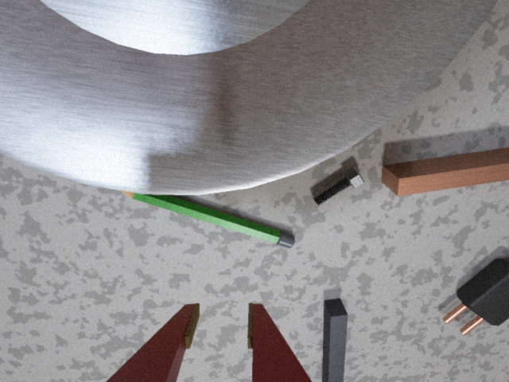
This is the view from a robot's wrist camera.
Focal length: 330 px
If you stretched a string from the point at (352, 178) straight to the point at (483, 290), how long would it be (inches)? 4.6
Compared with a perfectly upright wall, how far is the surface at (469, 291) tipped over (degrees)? 0
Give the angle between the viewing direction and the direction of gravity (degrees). 26
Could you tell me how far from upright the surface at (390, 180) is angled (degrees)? 0
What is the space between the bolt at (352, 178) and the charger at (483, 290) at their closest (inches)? 4.2
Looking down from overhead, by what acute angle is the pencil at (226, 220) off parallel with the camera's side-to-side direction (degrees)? 23
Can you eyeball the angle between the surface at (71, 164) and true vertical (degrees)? 74
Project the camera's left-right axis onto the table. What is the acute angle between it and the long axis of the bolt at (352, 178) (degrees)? 35
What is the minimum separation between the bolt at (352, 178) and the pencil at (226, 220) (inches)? 0.8
